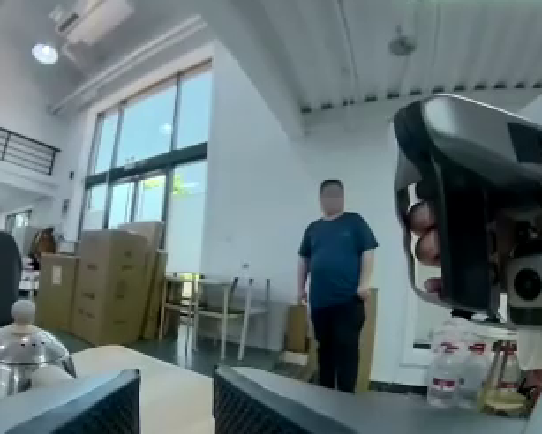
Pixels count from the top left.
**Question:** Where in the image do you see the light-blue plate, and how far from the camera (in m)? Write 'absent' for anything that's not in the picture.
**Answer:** absent

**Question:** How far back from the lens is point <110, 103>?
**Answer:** It's about 5.00m away.

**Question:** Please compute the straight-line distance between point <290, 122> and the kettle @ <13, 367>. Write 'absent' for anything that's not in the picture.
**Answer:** About 3.12m apart.

